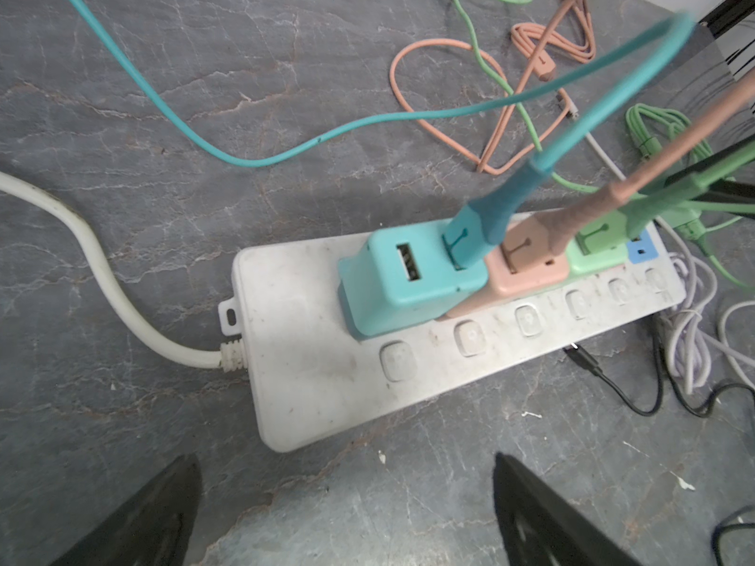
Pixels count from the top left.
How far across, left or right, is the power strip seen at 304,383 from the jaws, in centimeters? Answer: 1.7 cm to the left
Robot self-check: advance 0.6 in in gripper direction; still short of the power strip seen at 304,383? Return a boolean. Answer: true
